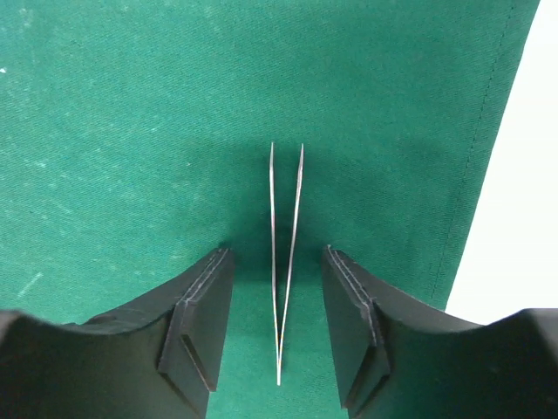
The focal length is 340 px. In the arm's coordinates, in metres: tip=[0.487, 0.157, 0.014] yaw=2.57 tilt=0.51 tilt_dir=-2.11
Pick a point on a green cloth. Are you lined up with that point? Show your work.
Green cloth: at (144, 108)
Going straight down, the gripper lands at: (270, 251)
Gap right in the image ≈ -0.047 m
Gap up in the image ≈ 0.060 m
Image right, in the arm's axes = (cos(yaw), sin(yaw)) = (cos(2.57), sin(2.57)) = (-0.841, 0.541)
Image up, in the arm's axes = (-sin(yaw), cos(yaw)) = (-0.541, -0.841)
Move = gap right * image right + gap up * image up = -0.047 * (-0.841, 0.541) + 0.060 * (-0.541, -0.841) = (0.007, -0.076) m
New position = tip + move = (0.487, 0.157) + (0.007, -0.076) = (0.494, 0.081) m
Distance to move = sqrt(0.007^2 + (-0.076)^2) = 0.076 m
Lined up (within 0.02 m)? 0.076 >= 0.02, so no
